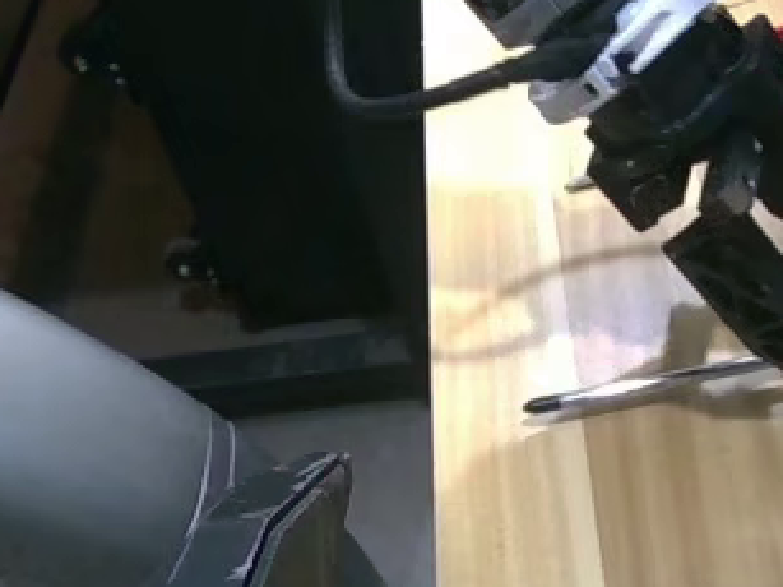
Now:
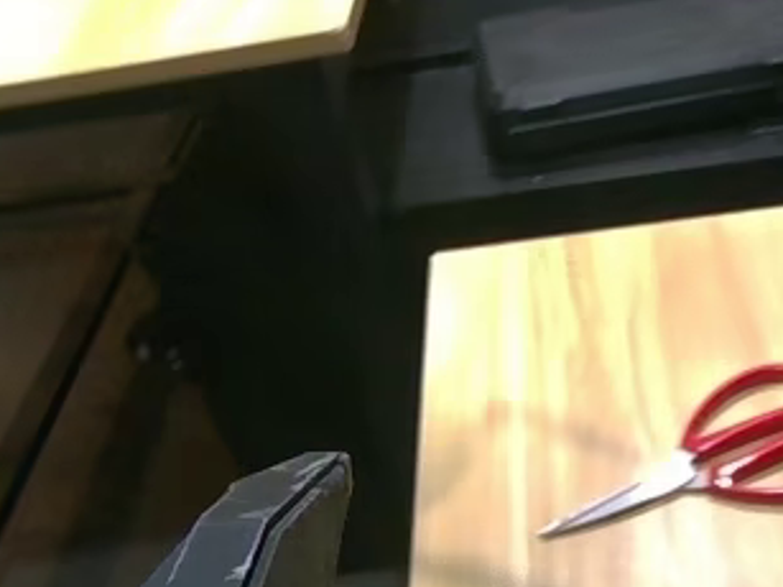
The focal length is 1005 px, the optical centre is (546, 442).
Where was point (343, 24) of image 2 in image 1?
out of view
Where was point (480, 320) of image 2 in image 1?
out of view
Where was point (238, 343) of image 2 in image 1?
[191, 54]
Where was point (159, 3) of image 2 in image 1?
out of view
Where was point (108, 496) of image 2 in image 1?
[50, 245]
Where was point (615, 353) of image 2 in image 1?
hidden
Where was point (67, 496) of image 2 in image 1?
[6, 246]
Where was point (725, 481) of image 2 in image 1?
hidden
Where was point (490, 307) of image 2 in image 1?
out of view
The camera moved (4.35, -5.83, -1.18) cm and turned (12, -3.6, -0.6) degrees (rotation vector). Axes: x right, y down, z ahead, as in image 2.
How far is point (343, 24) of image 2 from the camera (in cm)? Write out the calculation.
In image 1: out of view, so can't triangulate
Estimated depth: about 64.8 cm
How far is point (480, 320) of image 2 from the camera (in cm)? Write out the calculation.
In image 1: out of view, so can't triangulate
Estimated depth: about 57.7 cm
